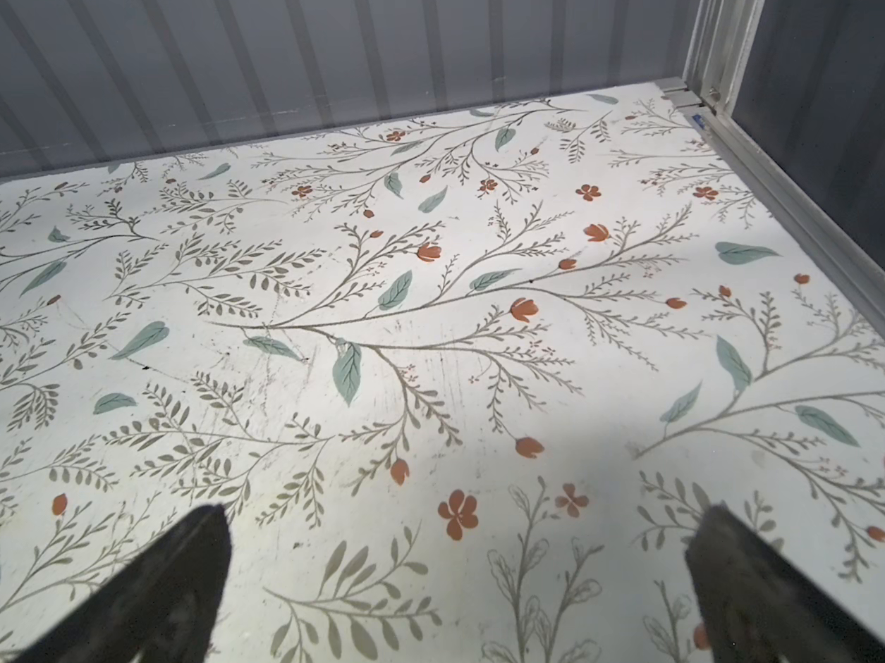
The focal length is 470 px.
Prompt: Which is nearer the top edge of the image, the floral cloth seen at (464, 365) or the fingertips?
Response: The floral cloth seen at (464, 365)

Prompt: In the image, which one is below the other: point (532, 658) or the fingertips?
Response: Point (532, 658)

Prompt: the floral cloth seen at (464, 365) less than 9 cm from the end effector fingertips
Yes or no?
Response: No

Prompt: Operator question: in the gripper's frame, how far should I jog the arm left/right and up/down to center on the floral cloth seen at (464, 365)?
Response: 0.4 cm right; 6.5 cm down

